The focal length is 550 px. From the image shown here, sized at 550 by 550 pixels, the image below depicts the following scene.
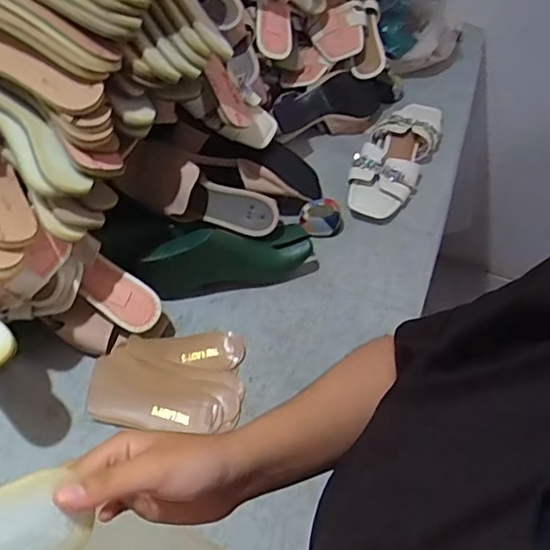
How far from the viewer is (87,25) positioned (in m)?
0.543

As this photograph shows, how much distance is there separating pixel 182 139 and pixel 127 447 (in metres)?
0.501

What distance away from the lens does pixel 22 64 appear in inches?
21.85

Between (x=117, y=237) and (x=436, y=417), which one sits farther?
(x=117, y=237)

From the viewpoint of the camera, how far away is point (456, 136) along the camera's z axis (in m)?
0.941

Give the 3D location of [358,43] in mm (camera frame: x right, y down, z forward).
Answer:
(131, -364, 866)

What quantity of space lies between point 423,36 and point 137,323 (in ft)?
2.309

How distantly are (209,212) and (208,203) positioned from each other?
0.044ft

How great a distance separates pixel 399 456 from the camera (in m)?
0.324

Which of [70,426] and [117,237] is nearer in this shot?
[70,426]

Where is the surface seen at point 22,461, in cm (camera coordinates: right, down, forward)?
(-28.7, 21.2, 62.4)

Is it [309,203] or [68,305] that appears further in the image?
[309,203]

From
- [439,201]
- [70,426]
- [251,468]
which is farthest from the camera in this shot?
[439,201]

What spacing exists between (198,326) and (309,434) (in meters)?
0.367

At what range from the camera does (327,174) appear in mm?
889

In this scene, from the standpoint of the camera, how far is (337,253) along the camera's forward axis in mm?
800

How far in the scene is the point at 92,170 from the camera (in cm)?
57.7

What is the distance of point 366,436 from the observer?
0.373m

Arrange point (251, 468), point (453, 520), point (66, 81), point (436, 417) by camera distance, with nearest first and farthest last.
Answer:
point (453, 520) → point (436, 417) → point (251, 468) → point (66, 81)

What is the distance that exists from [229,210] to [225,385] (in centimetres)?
23.3

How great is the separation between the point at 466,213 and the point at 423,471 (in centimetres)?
113.5

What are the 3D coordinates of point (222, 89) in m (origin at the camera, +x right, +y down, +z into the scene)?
(-0.065, -0.231, 0.686)

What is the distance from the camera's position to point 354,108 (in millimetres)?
923
